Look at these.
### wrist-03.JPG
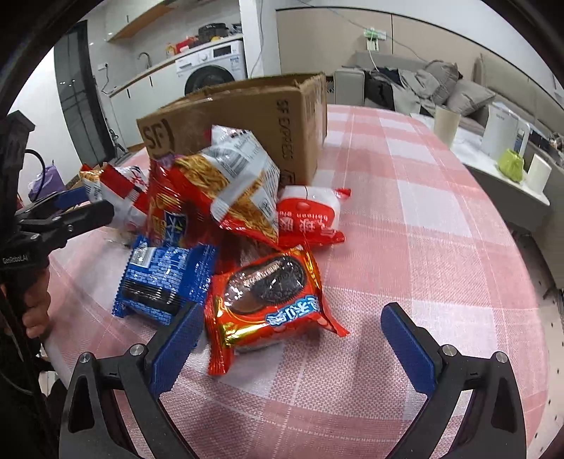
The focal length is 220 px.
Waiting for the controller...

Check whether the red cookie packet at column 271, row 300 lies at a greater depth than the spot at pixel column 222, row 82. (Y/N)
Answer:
N
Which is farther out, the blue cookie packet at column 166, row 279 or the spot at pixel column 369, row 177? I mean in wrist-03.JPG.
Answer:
spot at pixel column 369, row 177
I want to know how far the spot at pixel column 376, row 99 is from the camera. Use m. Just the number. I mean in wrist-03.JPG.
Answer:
1.080
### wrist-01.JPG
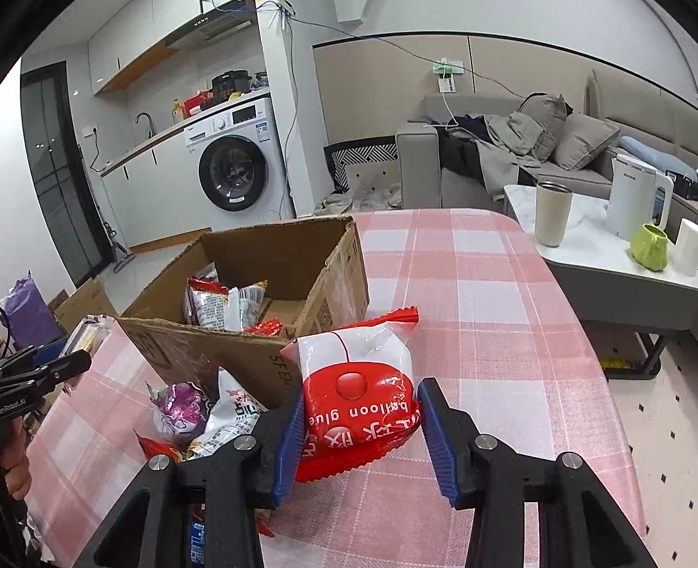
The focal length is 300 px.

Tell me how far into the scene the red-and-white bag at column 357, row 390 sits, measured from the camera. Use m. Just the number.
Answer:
0.108
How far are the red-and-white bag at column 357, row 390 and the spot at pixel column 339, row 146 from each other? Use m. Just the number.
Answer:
2.239
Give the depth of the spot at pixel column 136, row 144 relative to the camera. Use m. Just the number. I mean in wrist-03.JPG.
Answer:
1.986
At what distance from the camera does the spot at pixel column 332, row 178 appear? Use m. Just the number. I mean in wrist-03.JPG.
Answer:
0.234
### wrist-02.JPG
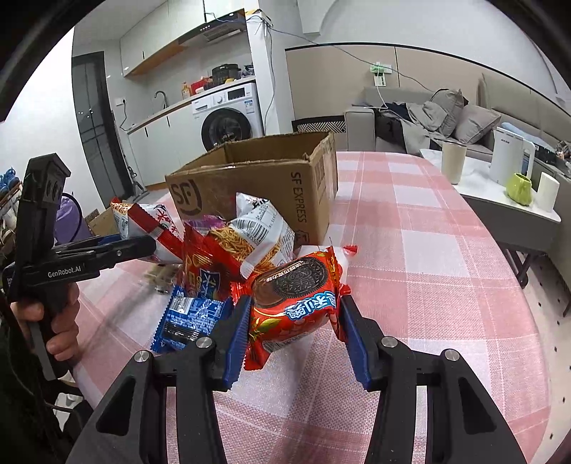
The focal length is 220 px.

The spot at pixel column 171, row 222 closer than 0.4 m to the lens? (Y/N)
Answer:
Y
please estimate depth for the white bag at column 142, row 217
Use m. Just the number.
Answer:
0.158
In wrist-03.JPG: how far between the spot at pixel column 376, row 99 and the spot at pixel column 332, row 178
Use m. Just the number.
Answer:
1.300
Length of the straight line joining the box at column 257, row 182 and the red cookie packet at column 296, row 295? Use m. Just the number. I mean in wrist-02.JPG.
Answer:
0.139
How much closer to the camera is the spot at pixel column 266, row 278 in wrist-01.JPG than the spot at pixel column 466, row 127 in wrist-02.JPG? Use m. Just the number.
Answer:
0.806
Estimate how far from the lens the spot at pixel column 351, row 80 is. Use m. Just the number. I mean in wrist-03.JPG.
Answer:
1.027
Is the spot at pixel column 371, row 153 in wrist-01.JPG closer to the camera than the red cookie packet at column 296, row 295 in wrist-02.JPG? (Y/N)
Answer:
N
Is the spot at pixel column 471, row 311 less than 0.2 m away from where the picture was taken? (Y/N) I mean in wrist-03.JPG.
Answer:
Y
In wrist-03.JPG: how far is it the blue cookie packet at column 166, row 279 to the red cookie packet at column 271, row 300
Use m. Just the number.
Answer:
0.070
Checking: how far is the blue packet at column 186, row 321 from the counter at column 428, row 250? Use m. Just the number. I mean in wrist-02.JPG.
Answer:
0.262
